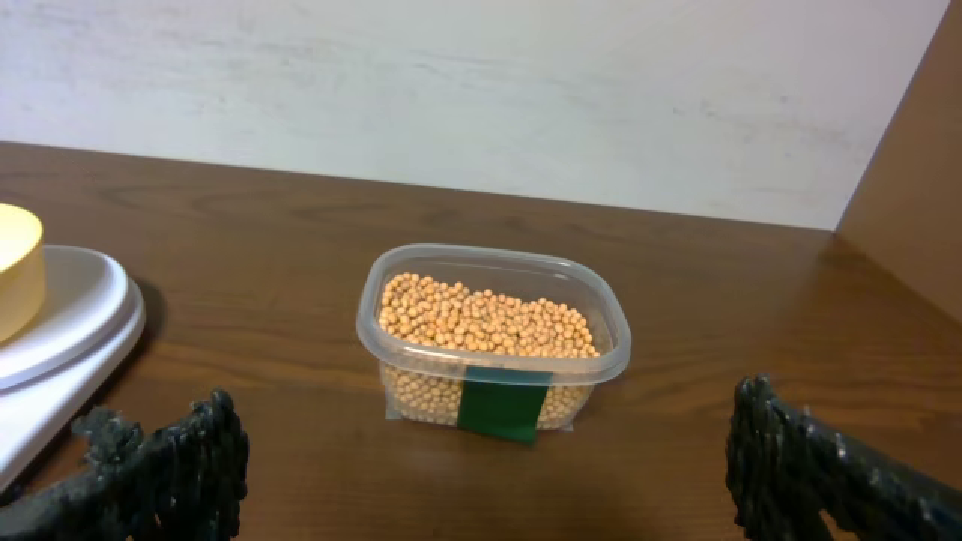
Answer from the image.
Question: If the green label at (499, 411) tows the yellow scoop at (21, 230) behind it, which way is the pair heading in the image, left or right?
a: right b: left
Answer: a

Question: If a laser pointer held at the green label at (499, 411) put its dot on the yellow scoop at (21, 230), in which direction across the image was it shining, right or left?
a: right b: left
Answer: b

